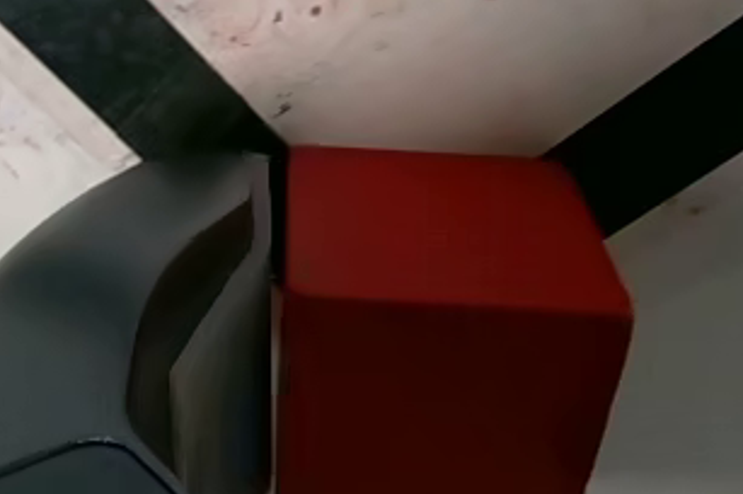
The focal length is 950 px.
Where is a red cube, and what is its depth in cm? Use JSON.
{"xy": [441, 337], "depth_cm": 11.0}
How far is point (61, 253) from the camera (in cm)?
9.7
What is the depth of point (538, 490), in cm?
12.0
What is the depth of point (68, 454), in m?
0.076
